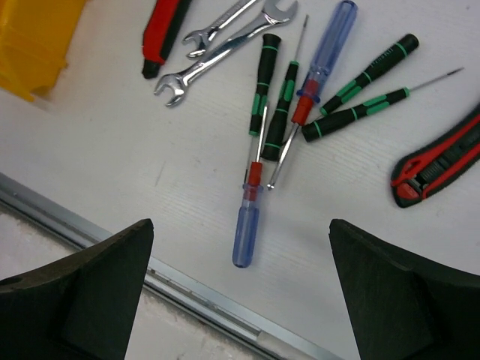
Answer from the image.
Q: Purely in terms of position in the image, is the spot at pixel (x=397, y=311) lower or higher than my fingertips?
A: lower
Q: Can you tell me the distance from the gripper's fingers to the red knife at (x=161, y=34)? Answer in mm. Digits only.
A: 253
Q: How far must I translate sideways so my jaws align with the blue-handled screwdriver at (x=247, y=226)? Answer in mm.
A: 6 to the right
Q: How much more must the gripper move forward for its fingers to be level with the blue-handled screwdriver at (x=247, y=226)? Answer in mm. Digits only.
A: 74
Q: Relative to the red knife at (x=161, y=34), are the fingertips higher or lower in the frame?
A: lower
